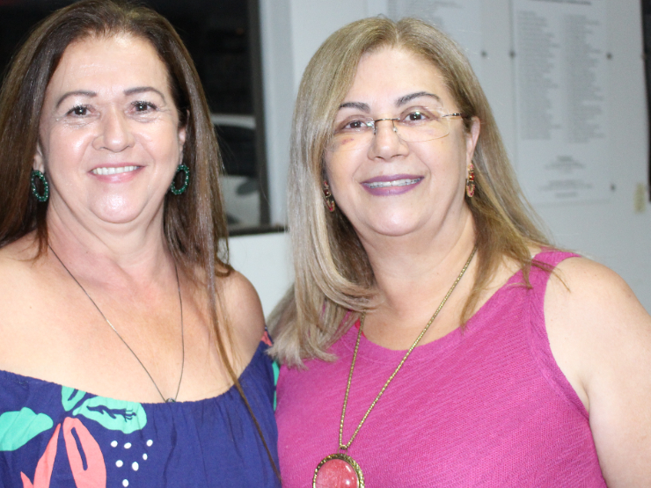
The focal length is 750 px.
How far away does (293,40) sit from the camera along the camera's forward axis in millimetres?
2847

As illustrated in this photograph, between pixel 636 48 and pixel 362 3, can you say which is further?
pixel 636 48

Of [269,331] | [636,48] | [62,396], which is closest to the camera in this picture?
[62,396]

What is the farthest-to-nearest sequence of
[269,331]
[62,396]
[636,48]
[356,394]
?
1. [636,48]
2. [269,331]
3. [356,394]
4. [62,396]

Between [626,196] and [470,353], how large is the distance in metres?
2.61

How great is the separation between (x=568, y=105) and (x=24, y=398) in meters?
2.96

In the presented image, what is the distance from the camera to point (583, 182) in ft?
12.0

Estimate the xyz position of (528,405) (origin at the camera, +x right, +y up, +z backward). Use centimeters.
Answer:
(38, -31, -146)

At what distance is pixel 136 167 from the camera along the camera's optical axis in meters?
1.65

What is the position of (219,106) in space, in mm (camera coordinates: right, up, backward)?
(-436, 565, -3061)

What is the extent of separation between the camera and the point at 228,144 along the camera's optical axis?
121 inches

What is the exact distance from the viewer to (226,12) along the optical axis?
303 centimetres

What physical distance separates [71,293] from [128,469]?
412mm

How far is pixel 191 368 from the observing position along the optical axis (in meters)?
1.66

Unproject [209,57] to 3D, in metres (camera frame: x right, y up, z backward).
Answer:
(-0.48, 0.77, -3.05)

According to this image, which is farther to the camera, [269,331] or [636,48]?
[636,48]

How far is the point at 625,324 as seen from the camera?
4.76ft

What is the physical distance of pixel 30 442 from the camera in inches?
53.6

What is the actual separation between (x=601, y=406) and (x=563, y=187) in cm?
232

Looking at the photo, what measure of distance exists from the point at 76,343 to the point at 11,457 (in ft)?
0.84

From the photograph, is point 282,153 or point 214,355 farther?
point 282,153

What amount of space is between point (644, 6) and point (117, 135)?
3.18 m

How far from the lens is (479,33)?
330 cm
